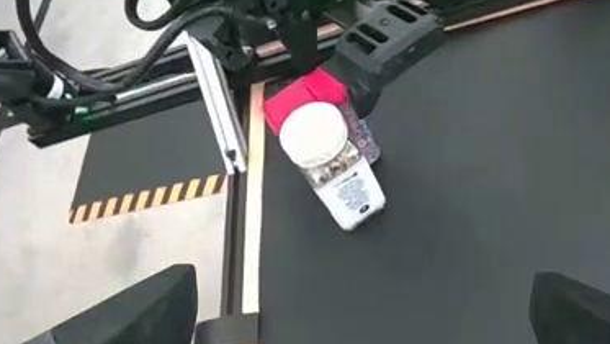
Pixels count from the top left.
Seen from the camera, pixel column 203, row 54 lies at a depth of forty-nine centimetres.
In this photo, of pixel column 414, row 231 and pixel column 262, row 20, the more distant one is pixel column 414, row 231.
Of pixel column 13, row 251 and pixel column 543, row 210, the camera is closer to pixel column 543, row 210.
Measured point to point, pixel column 13, row 251 and pixel column 444, row 338 are one hundred ninety centimetres apart.
The distance from the camera to pixel column 444, row 338 comes out to thirty-five centimetres.
The camera sees pixel column 270, row 166 at a depth of fifty centimetres.
